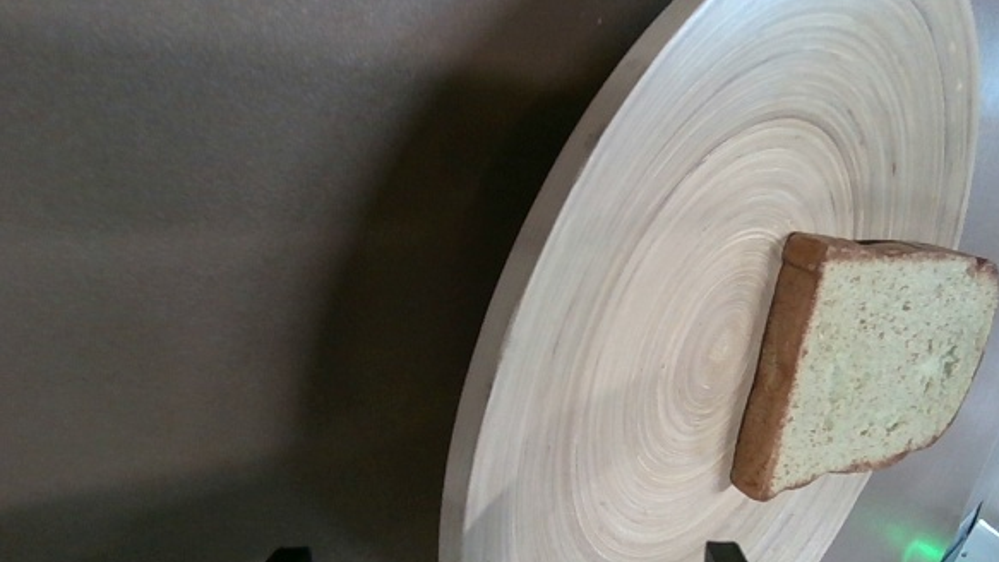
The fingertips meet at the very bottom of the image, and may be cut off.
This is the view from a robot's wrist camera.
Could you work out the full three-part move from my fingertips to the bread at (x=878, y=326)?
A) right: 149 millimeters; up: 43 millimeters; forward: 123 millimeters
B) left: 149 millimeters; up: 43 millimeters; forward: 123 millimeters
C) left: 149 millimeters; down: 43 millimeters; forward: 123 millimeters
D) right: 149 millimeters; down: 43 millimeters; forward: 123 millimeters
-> A
